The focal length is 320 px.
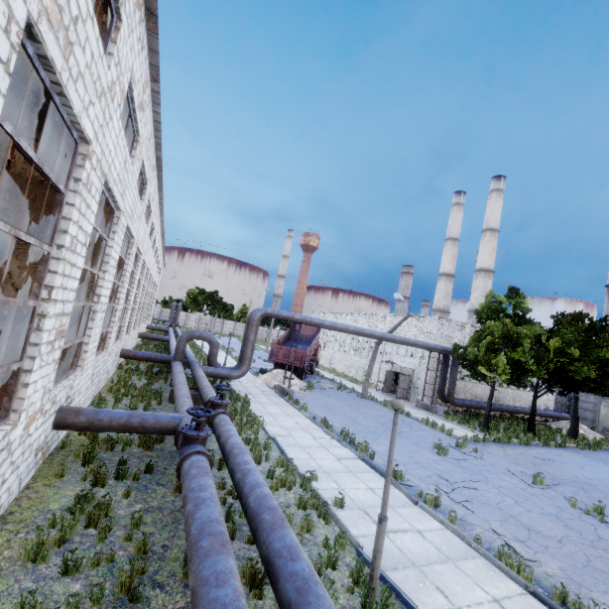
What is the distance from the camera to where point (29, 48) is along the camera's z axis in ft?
12.2

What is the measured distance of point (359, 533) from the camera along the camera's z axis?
7.22m

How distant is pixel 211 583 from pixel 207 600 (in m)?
0.19

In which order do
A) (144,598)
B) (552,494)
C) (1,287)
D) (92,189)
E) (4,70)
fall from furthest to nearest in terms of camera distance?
(552,494), (92,189), (1,287), (144,598), (4,70)

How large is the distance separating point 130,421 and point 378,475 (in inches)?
314

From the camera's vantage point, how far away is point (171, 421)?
28.7 ft

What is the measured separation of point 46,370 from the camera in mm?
6296

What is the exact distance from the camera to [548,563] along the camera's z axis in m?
7.48

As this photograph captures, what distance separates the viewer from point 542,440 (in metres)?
21.6

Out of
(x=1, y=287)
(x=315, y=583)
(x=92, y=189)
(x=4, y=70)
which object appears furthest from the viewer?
(x=92, y=189)

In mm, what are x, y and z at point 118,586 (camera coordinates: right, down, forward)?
(-2759, 4190, 4632)

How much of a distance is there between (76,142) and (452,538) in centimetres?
1183

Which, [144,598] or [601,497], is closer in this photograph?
[144,598]

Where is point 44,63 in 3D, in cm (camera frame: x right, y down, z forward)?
(-326, -301, 400)

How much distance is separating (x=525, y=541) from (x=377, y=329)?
27138 millimetres

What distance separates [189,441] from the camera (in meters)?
7.18

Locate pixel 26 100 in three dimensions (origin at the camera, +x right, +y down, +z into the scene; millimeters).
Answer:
(-4470, -3267, 5114)

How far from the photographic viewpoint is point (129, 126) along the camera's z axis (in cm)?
985

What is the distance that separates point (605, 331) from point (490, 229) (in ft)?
85.8

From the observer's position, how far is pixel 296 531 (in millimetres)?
6838

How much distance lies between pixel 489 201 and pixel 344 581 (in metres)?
54.7

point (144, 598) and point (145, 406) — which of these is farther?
point (145, 406)

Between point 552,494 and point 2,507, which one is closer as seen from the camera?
point 2,507
